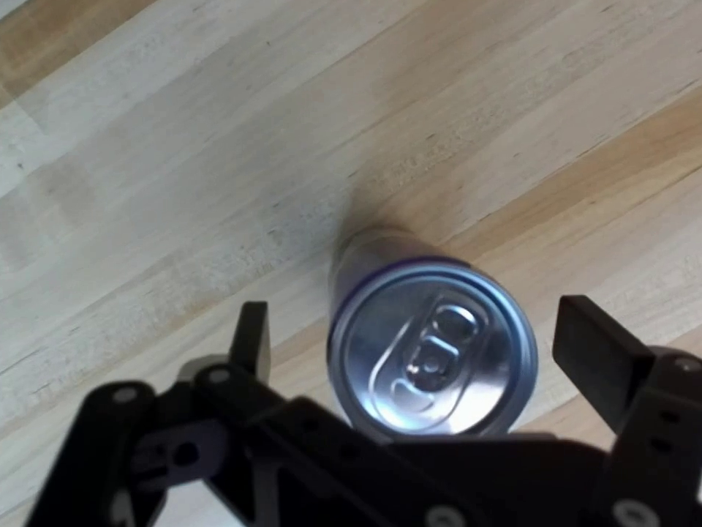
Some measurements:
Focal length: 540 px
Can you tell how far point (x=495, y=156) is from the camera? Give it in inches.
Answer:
10.2 inches
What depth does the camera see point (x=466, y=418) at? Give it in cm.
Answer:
13.4 centimeters
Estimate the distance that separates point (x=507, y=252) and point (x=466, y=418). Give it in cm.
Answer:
14.5 centimeters
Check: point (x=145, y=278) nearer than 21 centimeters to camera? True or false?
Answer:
false
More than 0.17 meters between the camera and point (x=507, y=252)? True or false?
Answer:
true
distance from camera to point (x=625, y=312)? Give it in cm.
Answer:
26.9 centimeters
